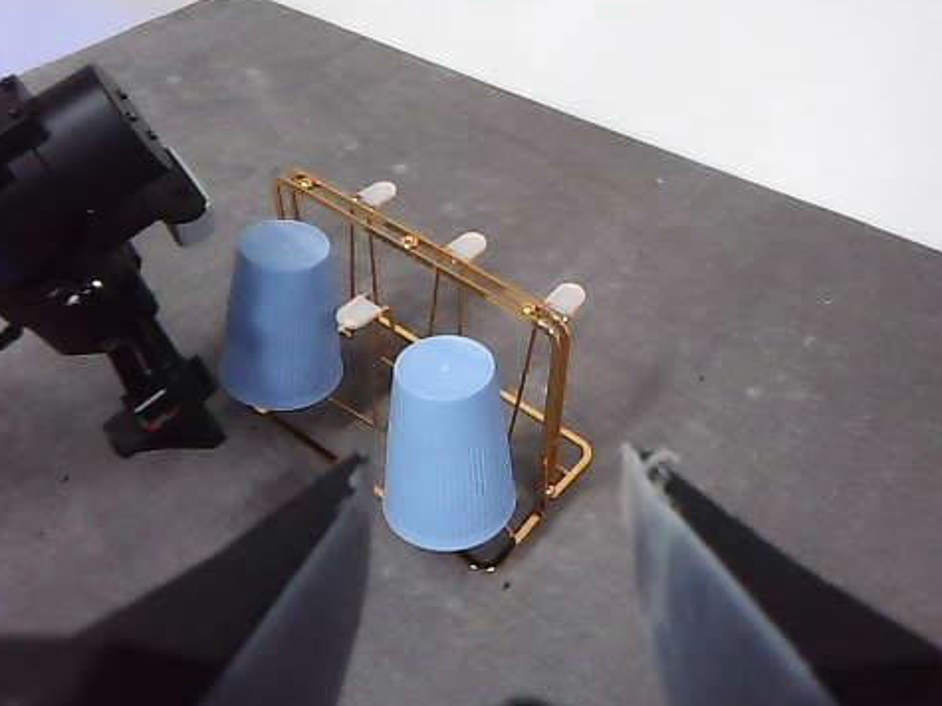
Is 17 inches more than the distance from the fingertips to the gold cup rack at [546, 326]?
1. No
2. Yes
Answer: 2.
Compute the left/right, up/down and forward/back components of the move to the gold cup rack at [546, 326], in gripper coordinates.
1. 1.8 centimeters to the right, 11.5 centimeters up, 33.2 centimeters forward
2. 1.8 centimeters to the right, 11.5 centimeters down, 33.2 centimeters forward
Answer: 2.
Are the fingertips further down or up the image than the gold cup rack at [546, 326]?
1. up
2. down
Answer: 2.
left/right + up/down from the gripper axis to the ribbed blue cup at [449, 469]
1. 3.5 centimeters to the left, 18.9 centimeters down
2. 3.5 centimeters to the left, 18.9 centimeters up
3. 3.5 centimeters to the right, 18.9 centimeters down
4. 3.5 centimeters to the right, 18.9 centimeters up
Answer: 1.
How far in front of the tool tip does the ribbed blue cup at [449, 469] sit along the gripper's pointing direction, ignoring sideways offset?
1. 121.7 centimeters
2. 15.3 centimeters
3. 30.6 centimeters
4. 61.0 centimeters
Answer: 3.
